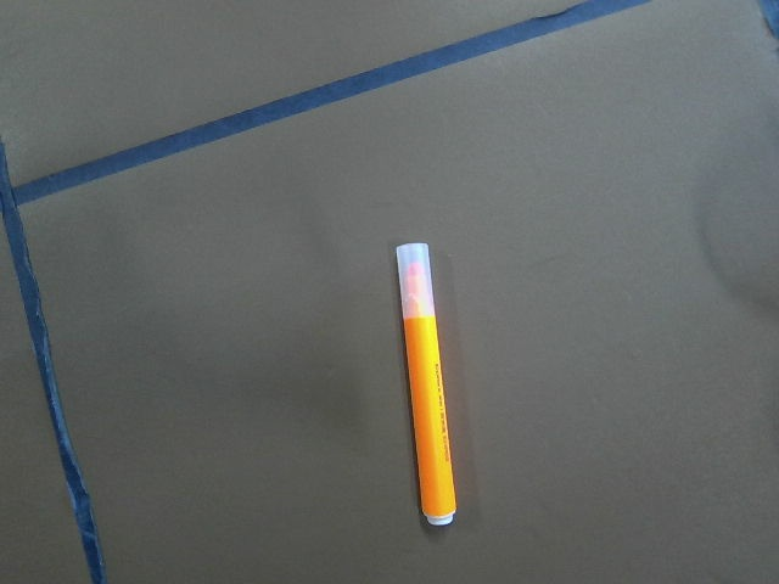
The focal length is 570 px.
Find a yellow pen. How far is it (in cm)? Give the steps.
Location: (429, 406)
Endpoints: (412, 243), (440, 525)
Span in the image = √((440 - 412)² + (525 - 243)²) = 283 px
True span ≈ 13.5 cm
Distance = focal length · true span / span in the image = 570 · 13.5 / 283 = 27.2 cm
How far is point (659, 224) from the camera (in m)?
0.27
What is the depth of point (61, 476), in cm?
28.9
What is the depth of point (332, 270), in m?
0.28
